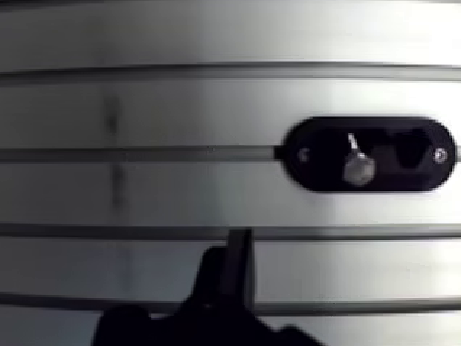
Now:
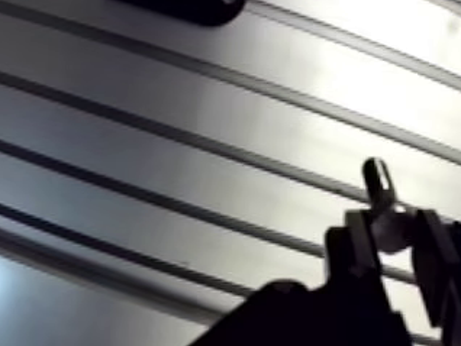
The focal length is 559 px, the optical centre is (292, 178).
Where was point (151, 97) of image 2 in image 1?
[383, 279]
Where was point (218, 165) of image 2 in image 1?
out of view
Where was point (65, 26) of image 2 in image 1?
[263, 234]
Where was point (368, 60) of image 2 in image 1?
out of view
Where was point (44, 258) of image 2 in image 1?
out of view
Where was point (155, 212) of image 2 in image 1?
out of view
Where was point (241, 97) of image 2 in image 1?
out of view
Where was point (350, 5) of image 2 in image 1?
out of view
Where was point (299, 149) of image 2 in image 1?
out of view
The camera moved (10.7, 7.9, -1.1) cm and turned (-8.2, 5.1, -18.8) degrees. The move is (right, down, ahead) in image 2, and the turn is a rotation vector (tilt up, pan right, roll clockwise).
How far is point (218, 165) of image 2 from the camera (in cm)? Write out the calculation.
Same point in image 1: out of view, so can't triangulate
Estimated depth: about 38.5 cm
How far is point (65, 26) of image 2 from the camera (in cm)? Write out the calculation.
Same point in image 1: (263, 234)
Lens distortion: too large to triangulate
Estimated depth: about 35.5 cm
